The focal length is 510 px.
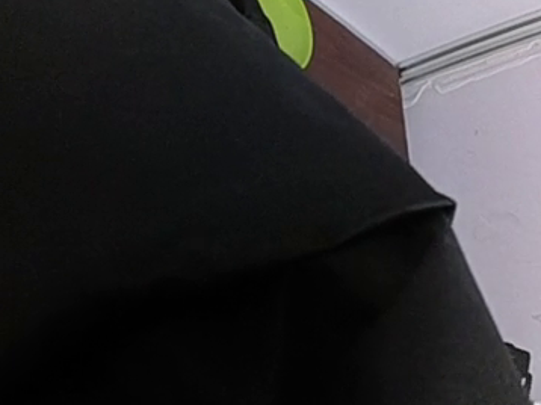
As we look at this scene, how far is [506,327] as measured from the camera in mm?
609

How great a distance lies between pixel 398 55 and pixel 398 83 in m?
0.059

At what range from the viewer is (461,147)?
0.722 metres

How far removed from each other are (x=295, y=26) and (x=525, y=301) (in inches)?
17.73

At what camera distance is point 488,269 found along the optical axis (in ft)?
2.125

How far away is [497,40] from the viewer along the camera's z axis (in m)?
0.686

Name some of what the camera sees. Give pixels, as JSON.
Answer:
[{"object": "green disc", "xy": [268, 0]}]

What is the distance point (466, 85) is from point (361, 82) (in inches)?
8.08

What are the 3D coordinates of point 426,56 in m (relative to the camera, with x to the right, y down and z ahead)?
(0.241, -0.234, 0.756)

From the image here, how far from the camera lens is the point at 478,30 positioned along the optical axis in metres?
0.693

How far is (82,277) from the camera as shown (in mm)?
130

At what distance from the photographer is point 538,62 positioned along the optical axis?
2.162ft

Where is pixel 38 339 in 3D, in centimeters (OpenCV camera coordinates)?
(-6.3, 3.5, 12.4)

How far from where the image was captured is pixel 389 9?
65.5 centimetres
